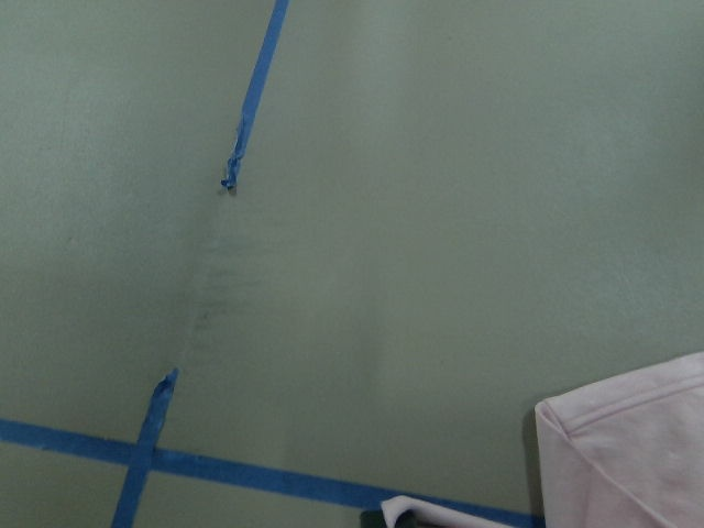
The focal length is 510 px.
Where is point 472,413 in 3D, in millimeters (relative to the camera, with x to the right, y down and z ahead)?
(57, 69, 241)

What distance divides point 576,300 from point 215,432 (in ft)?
0.628

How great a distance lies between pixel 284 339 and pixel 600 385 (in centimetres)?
15.4

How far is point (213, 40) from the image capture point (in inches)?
13.74

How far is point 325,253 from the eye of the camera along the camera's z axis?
0.917ft

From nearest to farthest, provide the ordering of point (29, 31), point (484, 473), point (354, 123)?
point (484, 473)
point (354, 123)
point (29, 31)

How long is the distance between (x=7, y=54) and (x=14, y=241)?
15.4cm

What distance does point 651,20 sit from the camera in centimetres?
34.1

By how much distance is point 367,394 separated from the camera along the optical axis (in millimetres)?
247

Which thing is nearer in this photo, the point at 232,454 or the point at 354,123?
the point at 232,454

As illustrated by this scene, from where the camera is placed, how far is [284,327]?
26.3 cm

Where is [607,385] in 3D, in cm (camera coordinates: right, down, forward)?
(12.1, 5.6, 24.3)

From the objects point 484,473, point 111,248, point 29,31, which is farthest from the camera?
point 29,31

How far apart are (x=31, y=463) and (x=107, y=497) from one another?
42 mm

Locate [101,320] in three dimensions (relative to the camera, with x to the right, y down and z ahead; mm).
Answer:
(-132, 28, 268)

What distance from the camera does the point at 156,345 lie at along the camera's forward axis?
262 mm

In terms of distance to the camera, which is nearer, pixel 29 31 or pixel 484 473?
pixel 484 473

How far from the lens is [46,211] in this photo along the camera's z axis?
11.71 inches

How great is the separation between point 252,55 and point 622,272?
264mm

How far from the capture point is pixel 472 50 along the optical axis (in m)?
0.336

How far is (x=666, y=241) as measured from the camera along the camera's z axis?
27.5 centimetres

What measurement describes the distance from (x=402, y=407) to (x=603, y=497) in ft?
0.309

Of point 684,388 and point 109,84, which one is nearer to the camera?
point 684,388
